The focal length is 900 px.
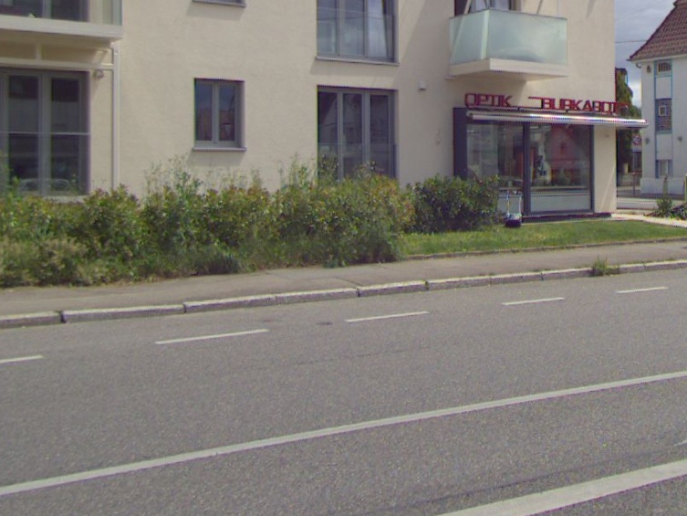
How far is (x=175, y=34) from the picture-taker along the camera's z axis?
1707 cm

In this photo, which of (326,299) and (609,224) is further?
(609,224)

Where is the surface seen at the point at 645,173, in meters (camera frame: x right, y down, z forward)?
(16.42, -4.33, 47.30)

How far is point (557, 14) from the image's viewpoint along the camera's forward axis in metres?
19.9

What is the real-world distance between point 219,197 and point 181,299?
9.82 ft

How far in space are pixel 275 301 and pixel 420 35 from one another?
35.7ft

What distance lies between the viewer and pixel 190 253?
1264 cm

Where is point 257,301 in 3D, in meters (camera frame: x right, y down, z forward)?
(-0.97, 0.47, 10.77)

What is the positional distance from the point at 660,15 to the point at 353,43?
3301 cm

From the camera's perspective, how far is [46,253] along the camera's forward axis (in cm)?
1174

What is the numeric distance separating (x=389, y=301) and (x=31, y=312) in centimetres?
374

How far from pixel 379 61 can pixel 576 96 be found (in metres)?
6.02

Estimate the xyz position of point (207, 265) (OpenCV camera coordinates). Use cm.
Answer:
(-184, 7, 1272)

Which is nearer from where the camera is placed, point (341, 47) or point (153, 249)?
point (153, 249)

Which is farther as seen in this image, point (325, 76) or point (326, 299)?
point (325, 76)

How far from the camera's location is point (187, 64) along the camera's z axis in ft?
56.6

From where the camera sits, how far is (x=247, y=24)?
58.2ft

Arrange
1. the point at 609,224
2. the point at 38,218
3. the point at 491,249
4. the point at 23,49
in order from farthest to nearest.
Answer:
1. the point at 609,224
2. the point at 23,49
3. the point at 491,249
4. the point at 38,218

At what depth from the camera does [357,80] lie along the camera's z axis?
19.3 meters

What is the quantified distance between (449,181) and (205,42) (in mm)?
5566

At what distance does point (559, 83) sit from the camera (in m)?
22.1

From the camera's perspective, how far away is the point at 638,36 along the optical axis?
46.9 m

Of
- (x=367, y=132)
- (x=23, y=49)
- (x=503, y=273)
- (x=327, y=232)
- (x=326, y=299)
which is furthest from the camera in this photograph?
(x=367, y=132)
